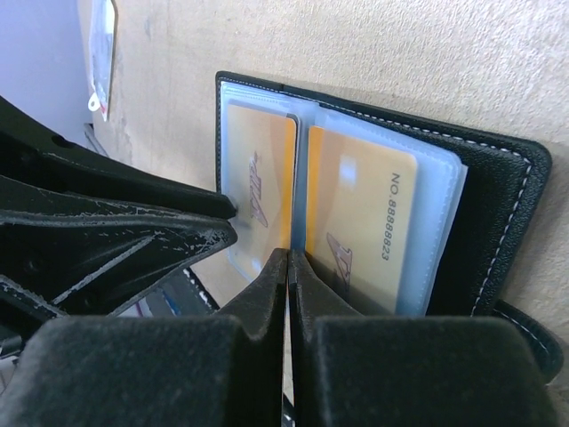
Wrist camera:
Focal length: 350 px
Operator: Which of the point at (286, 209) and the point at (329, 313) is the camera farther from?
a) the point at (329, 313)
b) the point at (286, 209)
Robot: b)
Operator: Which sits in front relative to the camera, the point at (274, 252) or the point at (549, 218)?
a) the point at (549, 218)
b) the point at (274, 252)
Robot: a)
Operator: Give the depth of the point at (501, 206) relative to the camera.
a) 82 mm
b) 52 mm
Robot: a)
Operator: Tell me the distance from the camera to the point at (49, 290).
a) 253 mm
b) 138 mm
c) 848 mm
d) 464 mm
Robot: b)
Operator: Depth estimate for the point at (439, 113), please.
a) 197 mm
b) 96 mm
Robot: b)
